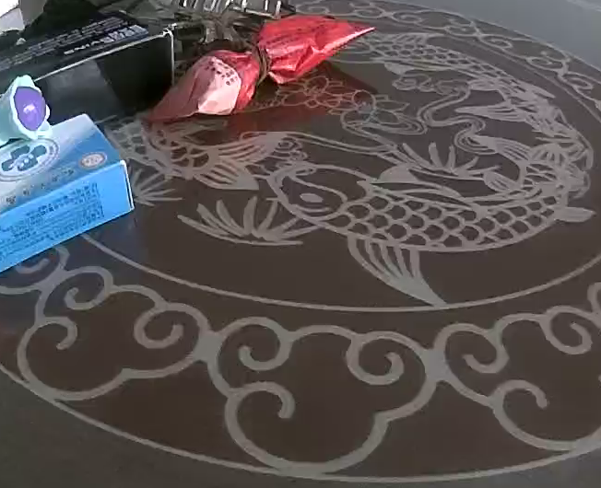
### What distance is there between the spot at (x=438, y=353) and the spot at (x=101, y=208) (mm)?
Around 123 millimetres

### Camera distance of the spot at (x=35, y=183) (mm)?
Around 178 millimetres

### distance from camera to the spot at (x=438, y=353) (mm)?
Around 154 millimetres

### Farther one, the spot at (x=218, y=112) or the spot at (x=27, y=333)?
The spot at (x=218, y=112)

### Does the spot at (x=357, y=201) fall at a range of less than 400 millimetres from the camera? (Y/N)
Y

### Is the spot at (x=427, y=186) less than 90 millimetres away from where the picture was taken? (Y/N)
N

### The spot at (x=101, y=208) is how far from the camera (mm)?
Around 193 millimetres

